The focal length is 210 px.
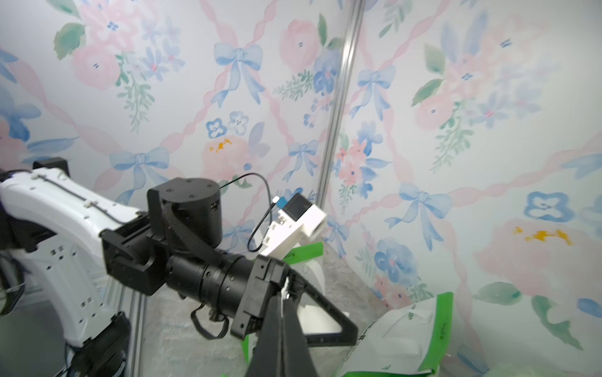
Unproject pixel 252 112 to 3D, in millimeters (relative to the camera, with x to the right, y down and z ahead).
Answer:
(-116, -233, 688)

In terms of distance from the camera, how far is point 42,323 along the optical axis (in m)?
0.52

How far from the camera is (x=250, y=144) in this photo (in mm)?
729

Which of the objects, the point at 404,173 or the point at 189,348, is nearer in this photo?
the point at 189,348

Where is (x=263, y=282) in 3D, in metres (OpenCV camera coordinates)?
(-0.022, 0.078, 0.188)

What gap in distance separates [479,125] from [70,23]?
3.039 ft

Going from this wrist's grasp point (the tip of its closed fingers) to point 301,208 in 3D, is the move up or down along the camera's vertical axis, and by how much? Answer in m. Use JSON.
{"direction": "up", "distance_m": 0.030}

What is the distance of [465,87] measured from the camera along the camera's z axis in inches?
19.95

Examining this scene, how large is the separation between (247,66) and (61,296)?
2.076ft

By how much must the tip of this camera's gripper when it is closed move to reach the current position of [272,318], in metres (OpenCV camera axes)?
(-0.006, -0.006, -0.017)

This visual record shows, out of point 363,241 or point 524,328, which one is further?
point 363,241

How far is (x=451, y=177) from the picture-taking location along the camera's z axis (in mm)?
544

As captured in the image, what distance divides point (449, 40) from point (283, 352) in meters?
0.73

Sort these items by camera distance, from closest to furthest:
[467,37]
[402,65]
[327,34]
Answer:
1. [467,37]
2. [402,65]
3. [327,34]

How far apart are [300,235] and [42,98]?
655 millimetres

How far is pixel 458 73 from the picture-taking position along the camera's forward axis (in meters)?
0.52

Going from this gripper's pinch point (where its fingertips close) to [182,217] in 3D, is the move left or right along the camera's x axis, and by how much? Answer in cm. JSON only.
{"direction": "left", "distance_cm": 9.9}

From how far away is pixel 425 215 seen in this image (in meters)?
0.61

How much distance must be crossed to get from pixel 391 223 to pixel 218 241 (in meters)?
0.64

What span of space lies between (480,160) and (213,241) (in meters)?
0.60

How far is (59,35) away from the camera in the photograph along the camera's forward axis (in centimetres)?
44.5

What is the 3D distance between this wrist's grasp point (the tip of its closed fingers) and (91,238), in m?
0.28

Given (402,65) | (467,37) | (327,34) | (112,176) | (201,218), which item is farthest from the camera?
(327,34)

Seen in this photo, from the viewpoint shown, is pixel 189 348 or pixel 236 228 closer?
pixel 189 348

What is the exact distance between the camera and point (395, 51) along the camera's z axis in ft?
2.13

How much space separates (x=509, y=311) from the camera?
46.7cm

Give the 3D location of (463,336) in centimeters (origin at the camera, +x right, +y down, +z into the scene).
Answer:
(45.7, 35.5, 54.5)
